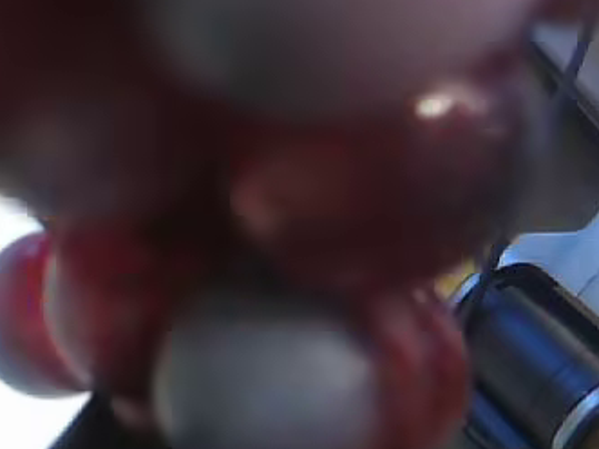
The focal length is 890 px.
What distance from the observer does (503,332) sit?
1.405ft

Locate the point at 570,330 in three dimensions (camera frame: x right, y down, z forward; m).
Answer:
(0.121, 0.047, 0.418)

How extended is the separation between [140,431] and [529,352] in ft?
1.162

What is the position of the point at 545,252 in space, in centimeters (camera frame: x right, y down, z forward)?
(11.7, 1.3, 44.1)

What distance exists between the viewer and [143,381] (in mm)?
73

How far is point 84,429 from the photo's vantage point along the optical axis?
0.091 m

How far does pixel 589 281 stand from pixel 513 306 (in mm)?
36

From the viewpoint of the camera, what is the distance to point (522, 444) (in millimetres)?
418

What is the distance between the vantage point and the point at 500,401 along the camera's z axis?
16.67 inches

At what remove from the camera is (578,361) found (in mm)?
409

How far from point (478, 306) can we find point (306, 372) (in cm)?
38.3

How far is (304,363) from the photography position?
0.067 metres

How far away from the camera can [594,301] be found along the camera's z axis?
0.422 m

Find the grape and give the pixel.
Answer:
(266,404)
